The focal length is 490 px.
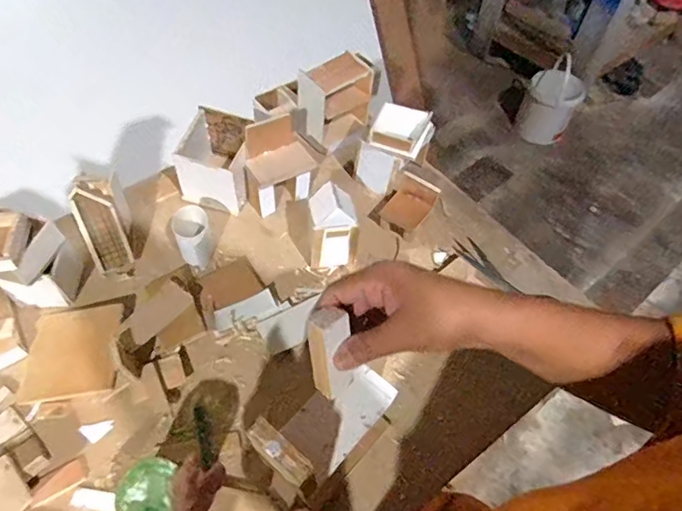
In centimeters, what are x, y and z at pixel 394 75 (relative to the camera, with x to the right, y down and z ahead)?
(17.6, -60.6, 167.9)

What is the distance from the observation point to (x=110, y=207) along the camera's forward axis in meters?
0.54

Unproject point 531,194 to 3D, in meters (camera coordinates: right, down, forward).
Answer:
(0.621, -0.201, 1.682)

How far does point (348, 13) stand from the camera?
3.763 ft

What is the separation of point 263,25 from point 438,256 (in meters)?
0.84

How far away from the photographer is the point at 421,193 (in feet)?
2.03

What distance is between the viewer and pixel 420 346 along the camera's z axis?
34.8 centimetres

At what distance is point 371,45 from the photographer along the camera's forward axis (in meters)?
1.19

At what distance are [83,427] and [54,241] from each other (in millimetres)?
193

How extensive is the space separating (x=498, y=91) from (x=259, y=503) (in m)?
1.93

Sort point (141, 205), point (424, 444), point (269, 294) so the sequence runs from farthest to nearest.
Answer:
1. point (141, 205)
2. point (269, 294)
3. point (424, 444)

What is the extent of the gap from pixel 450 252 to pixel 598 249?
1.18m

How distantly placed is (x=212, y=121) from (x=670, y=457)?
1.840 feet

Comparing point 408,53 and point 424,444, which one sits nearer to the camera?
point 424,444

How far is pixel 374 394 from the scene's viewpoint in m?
0.43

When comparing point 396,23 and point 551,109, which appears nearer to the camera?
point 396,23

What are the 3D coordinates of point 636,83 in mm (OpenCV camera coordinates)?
(1003, -586, 1778)

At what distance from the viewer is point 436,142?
186.5 centimetres

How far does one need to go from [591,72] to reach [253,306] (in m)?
1.79

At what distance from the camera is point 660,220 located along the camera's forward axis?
169.6cm

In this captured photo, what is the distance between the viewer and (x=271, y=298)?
553 millimetres

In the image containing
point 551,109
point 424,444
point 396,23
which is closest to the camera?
point 424,444

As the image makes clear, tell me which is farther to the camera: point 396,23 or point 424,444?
point 396,23
